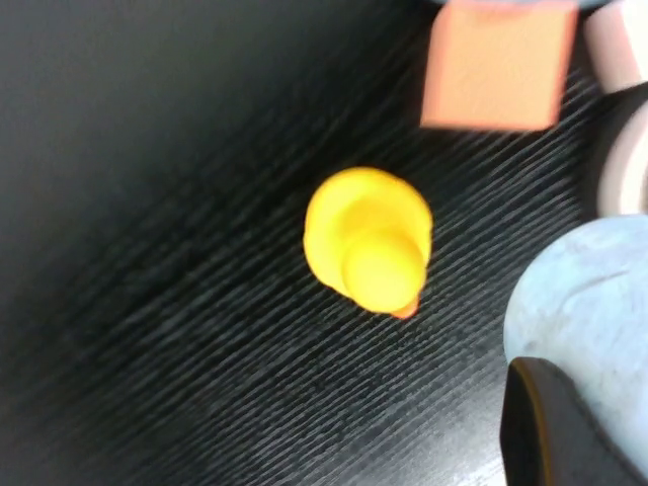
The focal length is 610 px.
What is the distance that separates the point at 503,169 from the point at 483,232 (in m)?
0.026

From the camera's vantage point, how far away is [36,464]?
0.264 meters

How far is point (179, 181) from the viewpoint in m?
0.244

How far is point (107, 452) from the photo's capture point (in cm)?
25.6

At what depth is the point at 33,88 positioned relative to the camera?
0.240 metres

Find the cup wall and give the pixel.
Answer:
(587, 294)

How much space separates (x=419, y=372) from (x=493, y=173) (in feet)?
0.279

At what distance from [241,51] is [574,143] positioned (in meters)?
0.134

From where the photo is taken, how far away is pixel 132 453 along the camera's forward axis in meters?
0.256

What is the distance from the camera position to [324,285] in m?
0.247

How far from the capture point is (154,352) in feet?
0.824

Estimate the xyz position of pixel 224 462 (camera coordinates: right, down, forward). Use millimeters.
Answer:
(-42, 88, 257)

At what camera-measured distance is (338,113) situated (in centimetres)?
23.7

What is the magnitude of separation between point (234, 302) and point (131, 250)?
0.046 m

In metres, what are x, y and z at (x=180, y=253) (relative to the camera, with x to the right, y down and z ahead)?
(-0.058, 0.002, 0.247)
